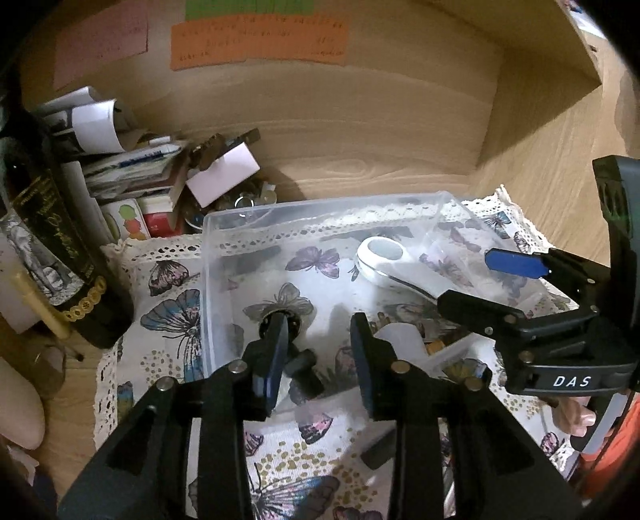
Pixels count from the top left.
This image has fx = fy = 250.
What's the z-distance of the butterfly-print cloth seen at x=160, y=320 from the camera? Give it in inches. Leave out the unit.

6.9

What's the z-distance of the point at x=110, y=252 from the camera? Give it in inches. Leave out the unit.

6.4

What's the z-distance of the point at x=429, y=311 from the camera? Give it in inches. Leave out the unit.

8.5

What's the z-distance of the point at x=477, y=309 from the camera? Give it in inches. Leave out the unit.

4.3

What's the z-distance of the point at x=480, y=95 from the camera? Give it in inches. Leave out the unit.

11.7

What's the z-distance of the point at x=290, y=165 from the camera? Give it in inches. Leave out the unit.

12.3

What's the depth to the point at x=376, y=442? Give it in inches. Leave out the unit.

5.1

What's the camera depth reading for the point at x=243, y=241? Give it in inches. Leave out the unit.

9.3

